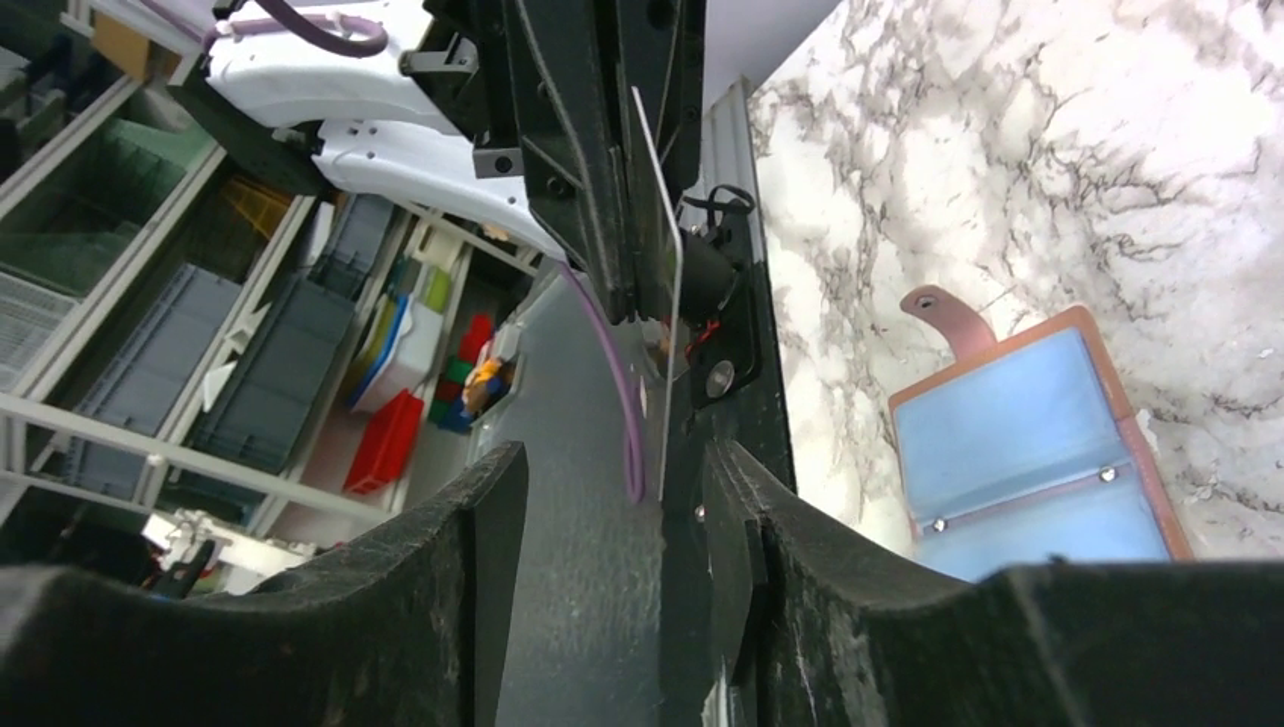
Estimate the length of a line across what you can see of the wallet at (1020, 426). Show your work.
Actual size ≈ 10.2 cm
Endpoints: (896, 439), (1134, 415)
Size in the image = sqrt((1134 - 896)^2 + (439 - 415)^2) = 239 px
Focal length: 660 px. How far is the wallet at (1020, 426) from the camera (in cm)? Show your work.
Distance = focal length * actual size / size in the image = 660 * 10.2 / 239 = 28.2 cm
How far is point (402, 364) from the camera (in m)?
2.243
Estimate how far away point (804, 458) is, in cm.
39.9
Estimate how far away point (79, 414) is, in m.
1.725
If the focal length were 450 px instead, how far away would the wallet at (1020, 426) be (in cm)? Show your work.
Distance = focal length * actual size / size in the image = 450 * 10.2 / 239 = 19.2 cm
